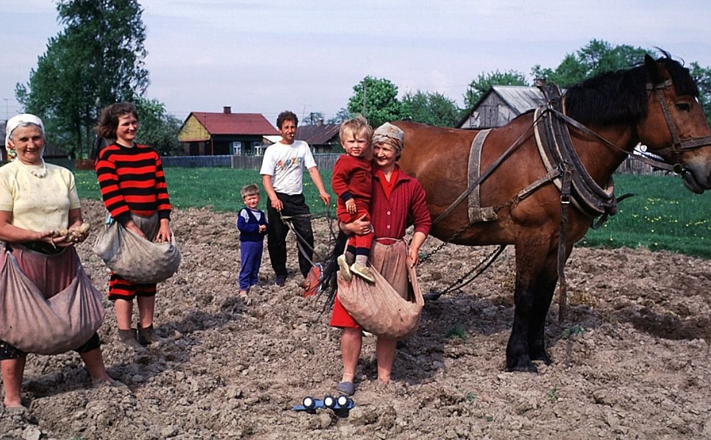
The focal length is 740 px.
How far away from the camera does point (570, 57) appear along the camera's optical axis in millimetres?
71117

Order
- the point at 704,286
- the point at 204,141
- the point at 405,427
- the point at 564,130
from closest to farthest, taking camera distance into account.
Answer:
the point at 405,427
the point at 564,130
the point at 704,286
the point at 204,141

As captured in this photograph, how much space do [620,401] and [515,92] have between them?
41.6 metres

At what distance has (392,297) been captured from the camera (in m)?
4.38

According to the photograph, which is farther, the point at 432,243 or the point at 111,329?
the point at 432,243

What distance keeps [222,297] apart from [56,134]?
162ft

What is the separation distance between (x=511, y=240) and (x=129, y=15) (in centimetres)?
4432

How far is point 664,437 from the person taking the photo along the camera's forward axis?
13.1 ft

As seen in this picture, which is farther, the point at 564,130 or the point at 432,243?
the point at 432,243

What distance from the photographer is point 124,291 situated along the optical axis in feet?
17.4

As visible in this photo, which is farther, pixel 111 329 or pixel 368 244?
pixel 111 329

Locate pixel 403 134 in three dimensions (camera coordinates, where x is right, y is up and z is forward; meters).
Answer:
(0.29, 0.52, 4.45)

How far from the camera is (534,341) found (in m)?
5.41

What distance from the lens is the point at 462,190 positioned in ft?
17.5

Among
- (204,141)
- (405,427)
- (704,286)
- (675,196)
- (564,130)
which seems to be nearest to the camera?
(405,427)

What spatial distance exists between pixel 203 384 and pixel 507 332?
2.61 m

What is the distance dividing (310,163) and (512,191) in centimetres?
279

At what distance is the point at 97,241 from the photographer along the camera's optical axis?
5092 mm

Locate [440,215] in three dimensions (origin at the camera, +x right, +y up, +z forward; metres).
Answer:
(0.62, 0.04, 5.42)

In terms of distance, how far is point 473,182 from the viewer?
5219mm

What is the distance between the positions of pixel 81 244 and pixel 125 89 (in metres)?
37.7

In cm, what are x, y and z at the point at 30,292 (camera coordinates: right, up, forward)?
(-179, -40, 405)

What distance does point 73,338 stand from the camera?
163 inches
